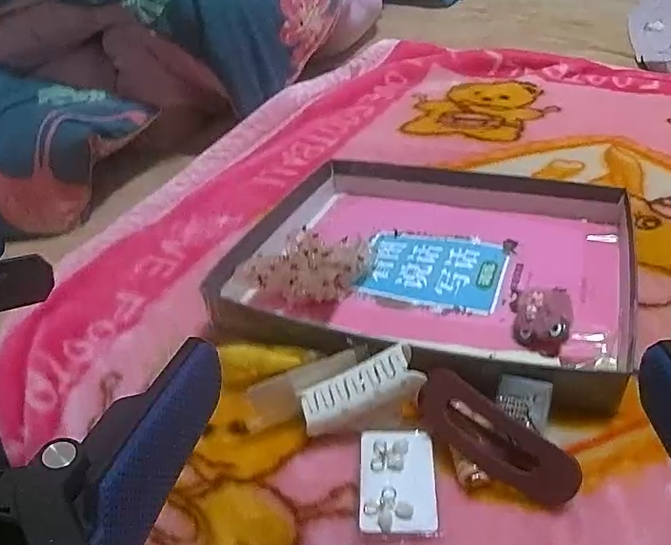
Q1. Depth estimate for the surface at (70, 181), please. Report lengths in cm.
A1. 57.1 centimetres

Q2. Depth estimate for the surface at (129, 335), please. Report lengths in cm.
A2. 41.4 centimetres

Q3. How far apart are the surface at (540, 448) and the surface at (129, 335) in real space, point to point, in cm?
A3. 32.8 centimetres

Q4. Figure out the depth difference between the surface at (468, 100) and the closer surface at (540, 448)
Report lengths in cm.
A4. 45.2 centimetres

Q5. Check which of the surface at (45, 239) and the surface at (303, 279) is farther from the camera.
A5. the surface at (45, 239)

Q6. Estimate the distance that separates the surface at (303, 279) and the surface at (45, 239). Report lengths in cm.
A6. 40.8 centimetres

